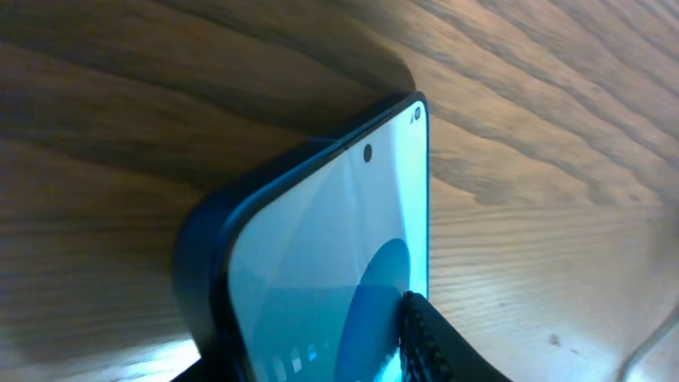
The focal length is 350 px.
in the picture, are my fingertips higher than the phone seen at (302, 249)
no
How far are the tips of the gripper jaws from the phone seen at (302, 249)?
0.039 m
